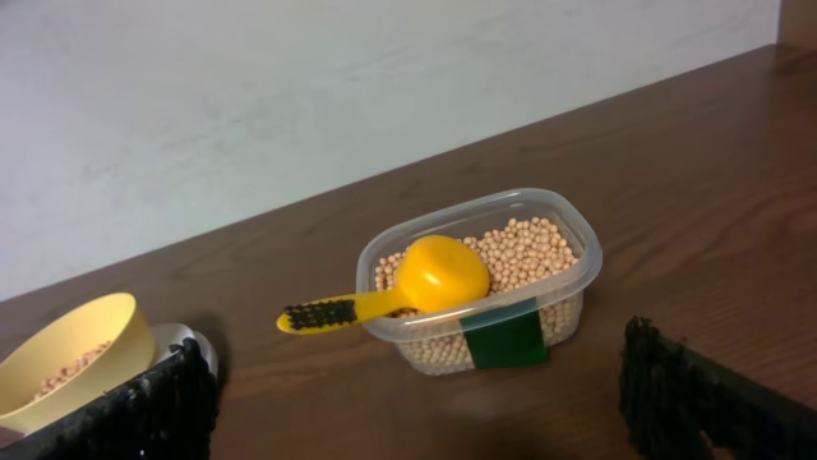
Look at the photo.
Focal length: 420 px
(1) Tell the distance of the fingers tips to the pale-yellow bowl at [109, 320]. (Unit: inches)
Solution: 15.2
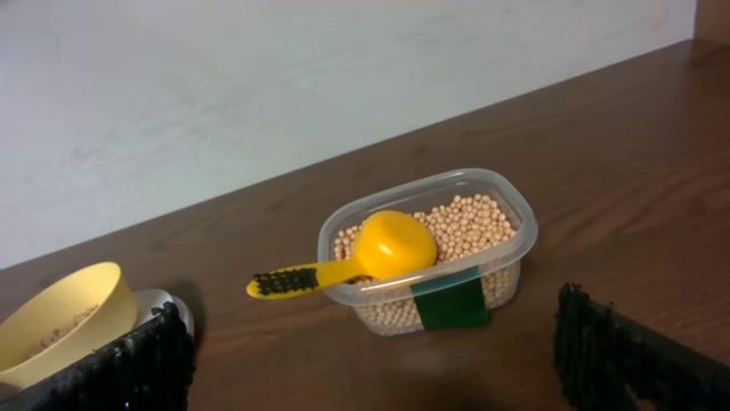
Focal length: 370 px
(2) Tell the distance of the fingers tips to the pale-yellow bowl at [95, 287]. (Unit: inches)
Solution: 15.2
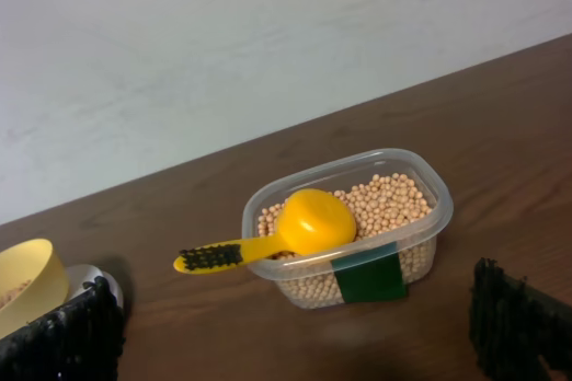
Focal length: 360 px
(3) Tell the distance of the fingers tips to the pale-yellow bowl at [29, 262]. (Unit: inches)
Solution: 15.2
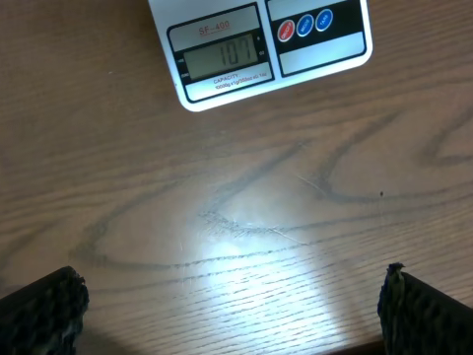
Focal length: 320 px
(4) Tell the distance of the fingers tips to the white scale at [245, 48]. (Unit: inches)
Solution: 7.4
